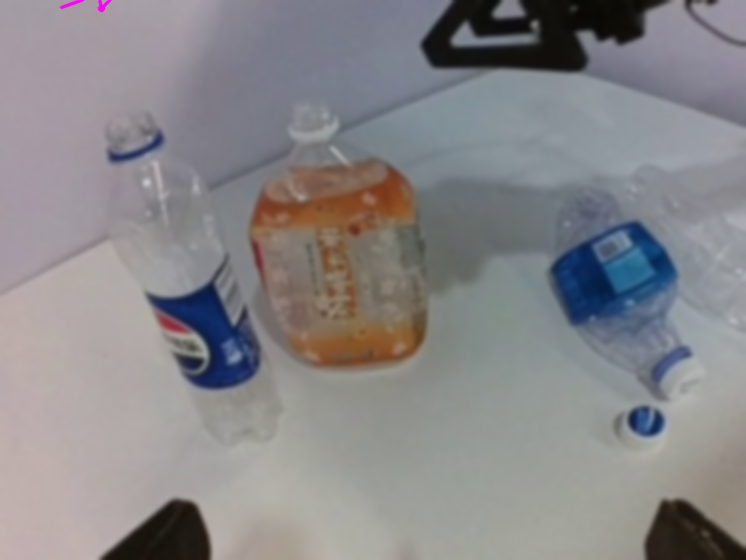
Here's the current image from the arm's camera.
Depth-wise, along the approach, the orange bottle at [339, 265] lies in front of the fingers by 0.277 m.
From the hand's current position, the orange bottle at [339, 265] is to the left.
